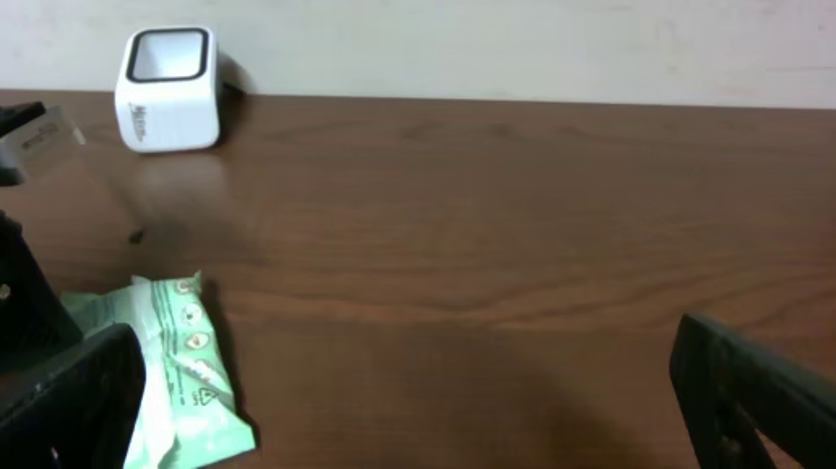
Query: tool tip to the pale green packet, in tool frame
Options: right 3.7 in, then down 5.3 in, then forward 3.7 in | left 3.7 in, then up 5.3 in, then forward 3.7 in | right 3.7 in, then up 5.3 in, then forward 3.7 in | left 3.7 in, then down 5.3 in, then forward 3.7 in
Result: left 3.7 in, then down 5.3 in, then forward 3.7 in
